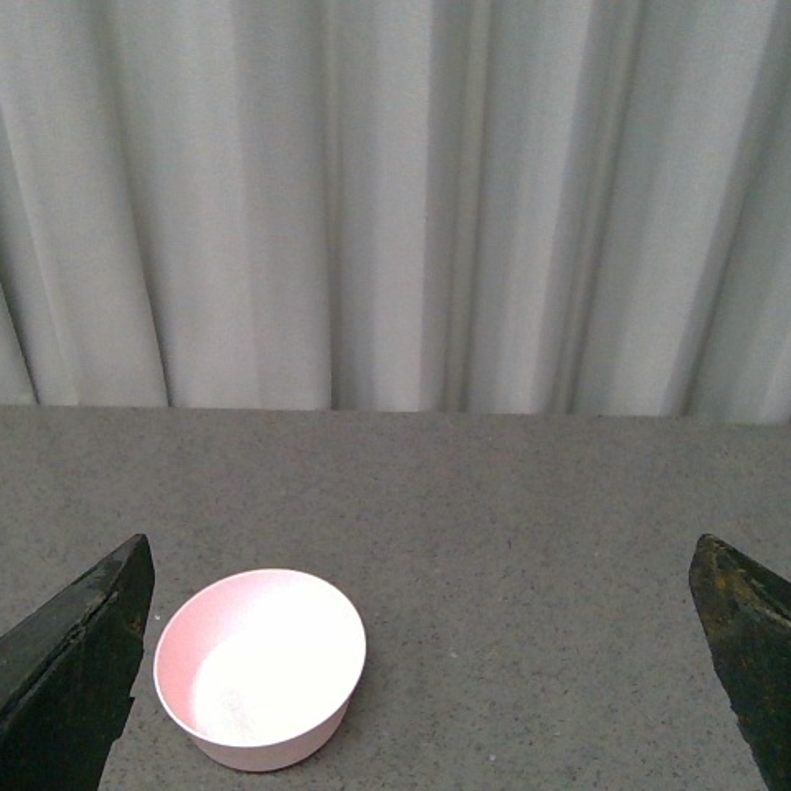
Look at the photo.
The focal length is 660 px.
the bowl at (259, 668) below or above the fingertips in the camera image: Below.
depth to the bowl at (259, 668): 42.2 cm.
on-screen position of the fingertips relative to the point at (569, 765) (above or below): Above.
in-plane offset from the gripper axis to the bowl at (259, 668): 7.0 cm left / 28.9 cm down.
